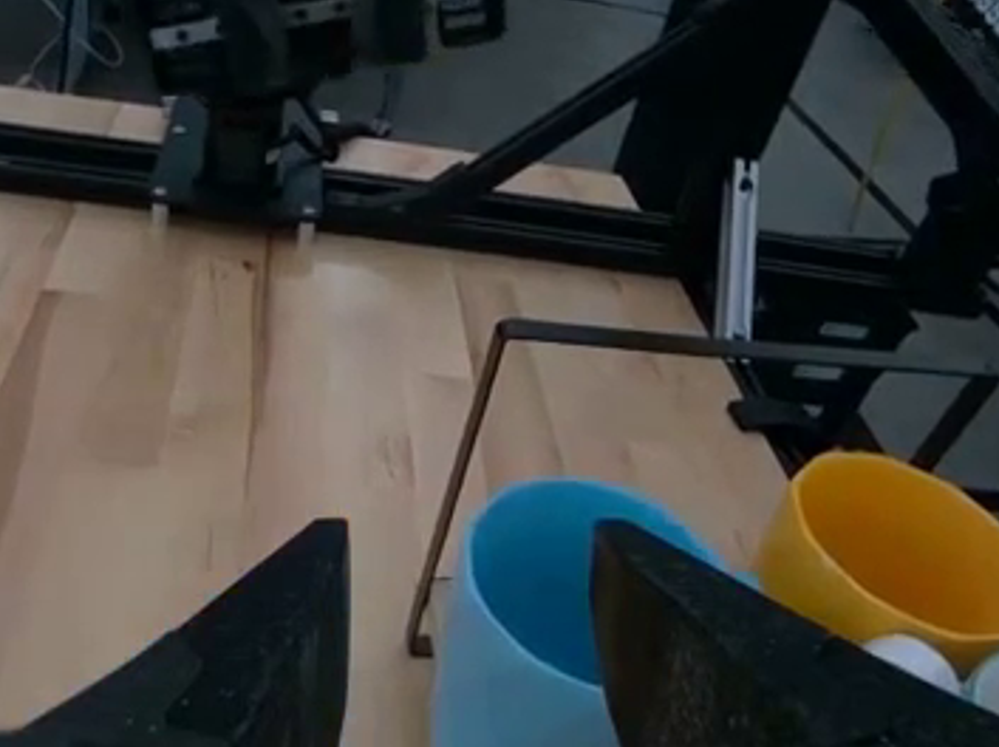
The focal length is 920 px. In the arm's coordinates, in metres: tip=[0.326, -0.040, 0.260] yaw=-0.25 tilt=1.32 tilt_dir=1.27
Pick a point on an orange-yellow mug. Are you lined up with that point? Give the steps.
Orange-yellow mug: pixel (898, 558)
Where the gripper would land, going straight down: below the picture
Error right in the picture ≈ 0.213 m
Error up in the picture ≈ 0.184 m
Picture right, in the arm's axes = (cos(yaw), sin(yaw)) = (cos(-0.25), sin(-0.25)) = (0.969, -0.247)
Picture up, in the arm's axes = (-sin(yaw), cos(yaw)) = (0.247, 0.969)
Move = error right × picture right + error up × picture up = 0.213 × (0.969, -0.247) + 0.184 × (0.247, 0.969) = (0.252, 0.126) m
New position = tip + move = (0.326, -0.040) + (0.252, 0.126) = (0.578, 0.086) m
Length of the move = √(0.252² + 0.126²) = 0.282 m
Lined up (within 0.02 m)? 0.282 ≥ 0.02, so no
